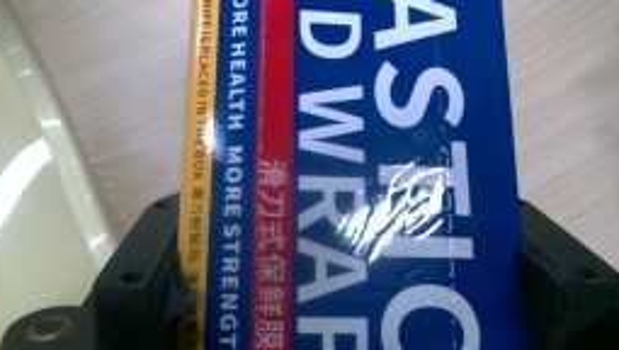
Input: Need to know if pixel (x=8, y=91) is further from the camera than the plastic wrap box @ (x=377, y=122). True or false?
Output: True
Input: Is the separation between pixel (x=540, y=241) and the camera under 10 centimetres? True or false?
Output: True
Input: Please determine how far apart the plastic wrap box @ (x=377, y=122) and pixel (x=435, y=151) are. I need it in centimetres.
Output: 1.1
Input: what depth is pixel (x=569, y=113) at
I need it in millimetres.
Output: 420
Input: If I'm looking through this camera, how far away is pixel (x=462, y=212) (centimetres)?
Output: 8.7
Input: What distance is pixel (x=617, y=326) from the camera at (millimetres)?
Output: 74
